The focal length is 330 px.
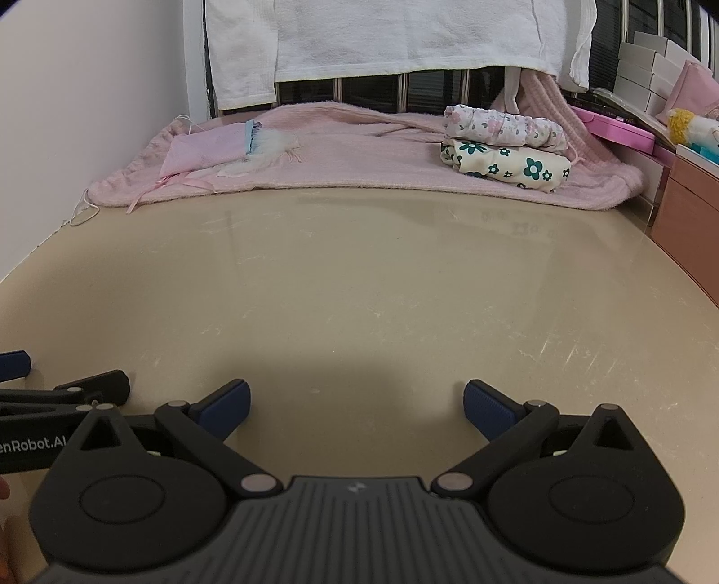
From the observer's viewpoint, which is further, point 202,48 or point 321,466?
point 202,48

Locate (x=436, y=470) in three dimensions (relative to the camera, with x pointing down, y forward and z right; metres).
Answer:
(0.071, 0.129, 0.033)

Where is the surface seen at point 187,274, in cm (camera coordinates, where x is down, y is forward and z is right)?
(-2.5, 24.5, -13.9)

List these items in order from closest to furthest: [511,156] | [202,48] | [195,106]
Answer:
[511,156], [202,48], [195,106]

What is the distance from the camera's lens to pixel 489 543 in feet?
0.127

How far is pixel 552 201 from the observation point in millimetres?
372

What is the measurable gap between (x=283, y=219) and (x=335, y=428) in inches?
9.15

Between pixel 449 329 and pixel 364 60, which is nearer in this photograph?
pixel 449 329

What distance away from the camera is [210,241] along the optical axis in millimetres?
288

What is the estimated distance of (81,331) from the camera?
190 millimetres

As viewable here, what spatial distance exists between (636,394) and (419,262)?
0.613 ft

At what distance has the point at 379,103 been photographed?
619 mm

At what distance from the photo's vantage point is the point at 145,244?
0.291 metres

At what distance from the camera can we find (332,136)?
0.493 m

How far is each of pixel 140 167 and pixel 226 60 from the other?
257 millimetres

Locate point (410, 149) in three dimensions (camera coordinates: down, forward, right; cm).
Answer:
(-25.0, 49.7, 8.3)

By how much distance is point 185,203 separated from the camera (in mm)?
370

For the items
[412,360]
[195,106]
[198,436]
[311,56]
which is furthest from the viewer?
[195,106]

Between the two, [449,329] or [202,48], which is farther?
[202,48]

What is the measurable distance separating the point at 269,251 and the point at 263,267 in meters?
0.024

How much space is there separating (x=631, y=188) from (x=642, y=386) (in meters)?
0.392

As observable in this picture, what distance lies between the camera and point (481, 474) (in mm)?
58

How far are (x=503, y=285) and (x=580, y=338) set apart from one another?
71 mm
